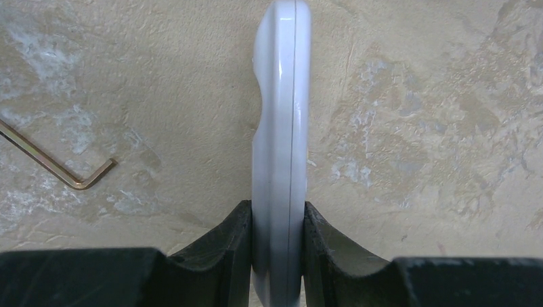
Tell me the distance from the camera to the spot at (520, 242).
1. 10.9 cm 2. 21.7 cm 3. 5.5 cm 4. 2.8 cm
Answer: 2. 21.7 cm
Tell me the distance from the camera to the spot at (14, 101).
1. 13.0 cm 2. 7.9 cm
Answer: 1. 13.0 cm
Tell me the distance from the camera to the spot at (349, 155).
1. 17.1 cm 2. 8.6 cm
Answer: 1. 17.1 cm
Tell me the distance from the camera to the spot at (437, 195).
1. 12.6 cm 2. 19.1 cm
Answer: 2. 19.1 cm
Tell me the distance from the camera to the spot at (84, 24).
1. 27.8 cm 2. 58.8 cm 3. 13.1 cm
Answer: 3. 13.1 cm
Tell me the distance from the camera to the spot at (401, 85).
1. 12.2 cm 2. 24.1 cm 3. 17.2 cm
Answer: 3. 17.2 cm
